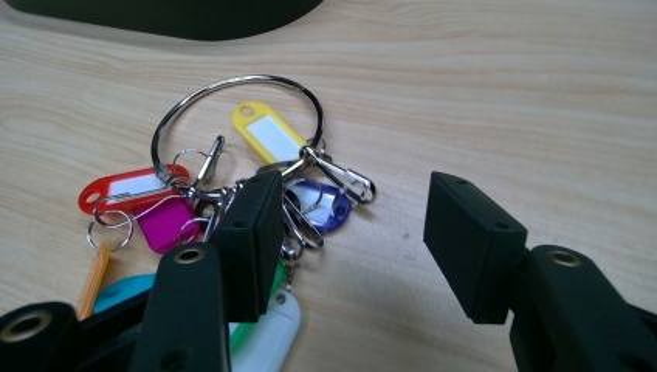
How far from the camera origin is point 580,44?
0.189 metres

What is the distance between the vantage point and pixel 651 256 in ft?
0.410

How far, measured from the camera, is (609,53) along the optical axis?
0.599 ft

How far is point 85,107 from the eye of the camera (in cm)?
19.5

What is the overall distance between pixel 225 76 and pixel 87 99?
83 millimetres

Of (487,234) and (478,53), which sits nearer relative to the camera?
(487,234)

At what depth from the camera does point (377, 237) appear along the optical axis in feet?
0.452

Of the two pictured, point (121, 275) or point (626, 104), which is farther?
point (626, 104)

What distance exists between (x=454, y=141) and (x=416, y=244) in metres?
0.057

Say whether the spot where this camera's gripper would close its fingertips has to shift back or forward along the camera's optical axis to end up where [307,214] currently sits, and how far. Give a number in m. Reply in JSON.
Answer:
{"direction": "forward", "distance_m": 0.031}

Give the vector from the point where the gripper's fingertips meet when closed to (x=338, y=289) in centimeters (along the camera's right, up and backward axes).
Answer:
(-0.5, -3.3, -1.6)

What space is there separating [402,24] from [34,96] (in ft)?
0.755

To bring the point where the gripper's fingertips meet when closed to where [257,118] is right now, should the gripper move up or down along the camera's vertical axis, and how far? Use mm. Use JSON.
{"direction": "up", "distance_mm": 39}

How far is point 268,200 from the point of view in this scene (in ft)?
0.284

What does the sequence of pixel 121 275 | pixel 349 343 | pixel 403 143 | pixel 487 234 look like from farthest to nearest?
pixel 403 143, pixel 121 275, pixel 349 343, pixel 487 234

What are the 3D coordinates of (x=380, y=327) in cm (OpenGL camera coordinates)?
(1.9, -5.1, -12.0)

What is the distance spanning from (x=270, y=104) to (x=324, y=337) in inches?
4.74

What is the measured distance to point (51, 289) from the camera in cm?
13.8

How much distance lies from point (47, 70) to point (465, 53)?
0.262 metres

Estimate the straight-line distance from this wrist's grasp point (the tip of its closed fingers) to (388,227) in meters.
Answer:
0.033

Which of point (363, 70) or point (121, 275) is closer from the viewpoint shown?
point (121, 275)

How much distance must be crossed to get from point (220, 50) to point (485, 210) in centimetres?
19.3

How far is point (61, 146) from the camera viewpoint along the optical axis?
7.09 inches

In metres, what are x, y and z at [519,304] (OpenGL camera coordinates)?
(0.040, -0.025, -0.070)

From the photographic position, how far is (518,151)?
0.506ft

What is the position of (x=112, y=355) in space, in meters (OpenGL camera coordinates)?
(-0.038, -0.030, -0.060)

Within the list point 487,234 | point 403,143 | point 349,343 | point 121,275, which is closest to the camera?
point 487,234
